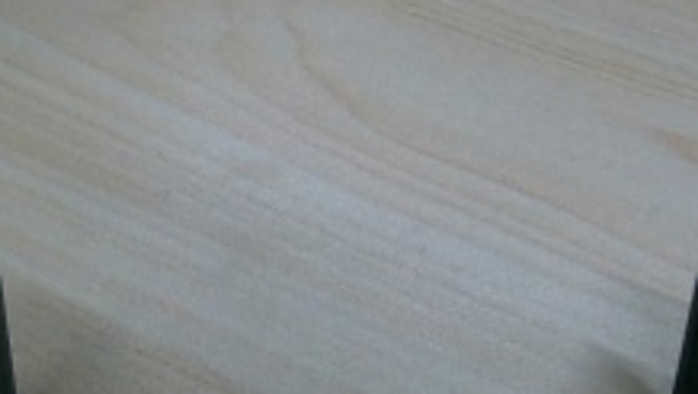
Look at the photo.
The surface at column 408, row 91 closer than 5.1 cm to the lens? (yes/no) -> no
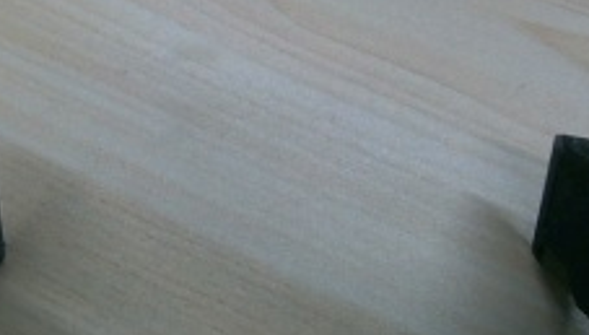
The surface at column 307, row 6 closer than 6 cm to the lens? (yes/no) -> no
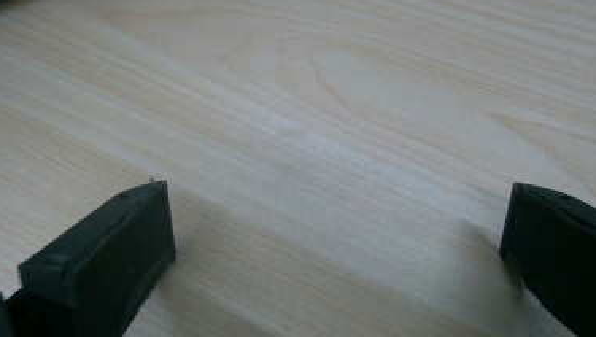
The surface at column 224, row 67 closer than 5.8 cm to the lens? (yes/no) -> no
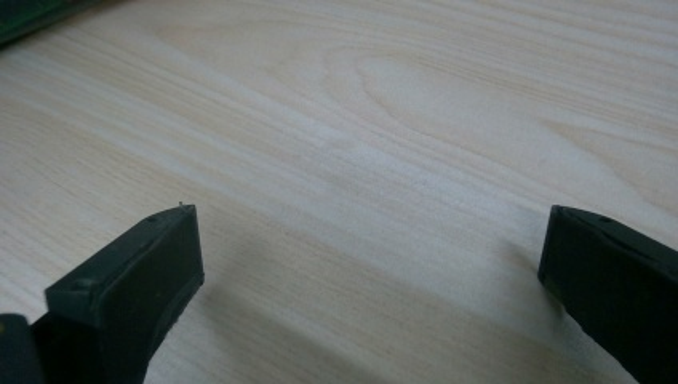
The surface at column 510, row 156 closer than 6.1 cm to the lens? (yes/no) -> no
